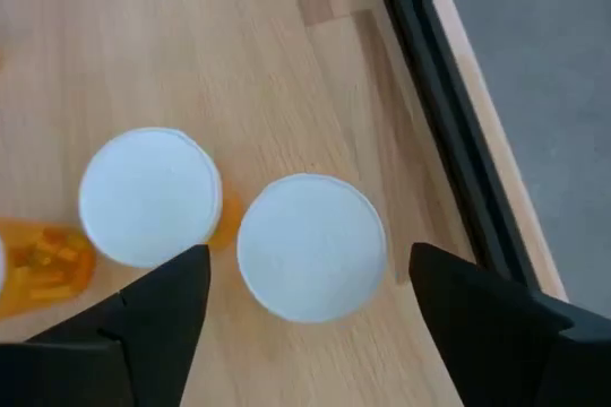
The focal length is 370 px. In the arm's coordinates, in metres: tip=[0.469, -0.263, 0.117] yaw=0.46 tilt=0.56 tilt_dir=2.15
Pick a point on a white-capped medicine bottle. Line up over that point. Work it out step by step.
White-capped medicine bottle: pixel (310, 260)
Spot straight below the gripper: (320, 263)
Error right in the image ≈ -0.003 m
Error up in the image ≈ 0.001 m
Image right, in the arm's axes = (cos(yaw), sin(yaw)) = (cos(0.46), sin(0.46)) = (0.896, 0.444)
Image up, in the arm's axes = (-sin(yaw), cos(yaw)) = (-0.444, 0.896)
Move = error right * image right + error up * image up = -0.003 * (0.896, 0.444) + 0.001 * (-0.444, 0.896) = (-0.003, 0.000) m
New position = tip + move = (0.469, -0.263) + (-0.003, 0.000) = (0.466, -0.263) m
Length of the move = sqrt((-0.003)^2 + 0.000^2) = 0.003 m
Lined up to begin with (within 0.02 m)? 0.003 < 0.02, so yes
